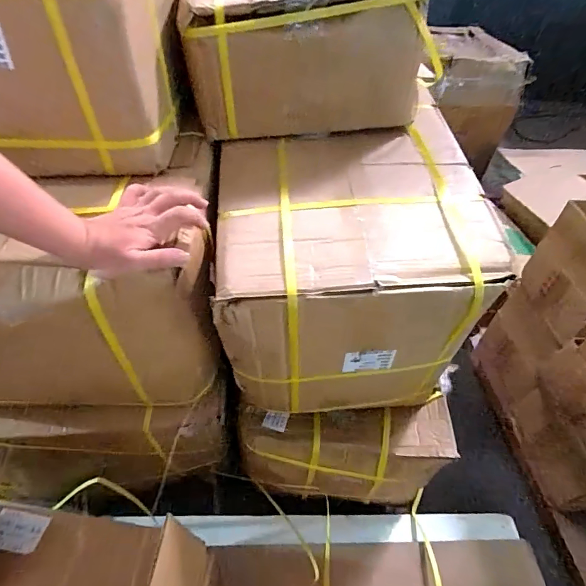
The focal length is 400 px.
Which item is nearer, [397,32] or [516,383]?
[397,32]

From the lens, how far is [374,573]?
75.9 centimetres

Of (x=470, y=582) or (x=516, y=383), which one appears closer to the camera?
(x=470, y=582)

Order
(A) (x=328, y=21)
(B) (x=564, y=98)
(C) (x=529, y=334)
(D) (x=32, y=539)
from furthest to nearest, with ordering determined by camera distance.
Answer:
(B) (x=564, y=98), (C) (x=529, y=334), (D) (x=32, y=539), (A) (x=328, y=21)

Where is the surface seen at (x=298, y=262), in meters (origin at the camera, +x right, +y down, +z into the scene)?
(0.006, -0.037, 0.481)

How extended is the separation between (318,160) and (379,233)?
0.16 meters

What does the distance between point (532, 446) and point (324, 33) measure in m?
1.04

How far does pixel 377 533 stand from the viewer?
32.65 inches

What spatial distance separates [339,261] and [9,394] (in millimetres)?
515

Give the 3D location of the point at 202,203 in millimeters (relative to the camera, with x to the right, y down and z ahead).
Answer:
(-108, -107, 479)

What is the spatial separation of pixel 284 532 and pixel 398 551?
23.1 cm

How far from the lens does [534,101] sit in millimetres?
2096

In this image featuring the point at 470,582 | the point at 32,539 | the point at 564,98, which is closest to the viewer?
the point at 32,539

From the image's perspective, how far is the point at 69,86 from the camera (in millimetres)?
450

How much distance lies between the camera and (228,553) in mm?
789

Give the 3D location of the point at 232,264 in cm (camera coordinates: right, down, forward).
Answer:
(-7.3, -3.4, 48.2)

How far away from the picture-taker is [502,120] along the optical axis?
1.59m

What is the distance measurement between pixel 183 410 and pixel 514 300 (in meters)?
0.93

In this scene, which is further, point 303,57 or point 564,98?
point 564,98

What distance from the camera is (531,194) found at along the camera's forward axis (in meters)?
1.65

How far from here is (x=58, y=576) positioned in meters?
0.57

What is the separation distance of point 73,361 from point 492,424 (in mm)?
1048

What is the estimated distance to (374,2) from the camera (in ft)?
1.69
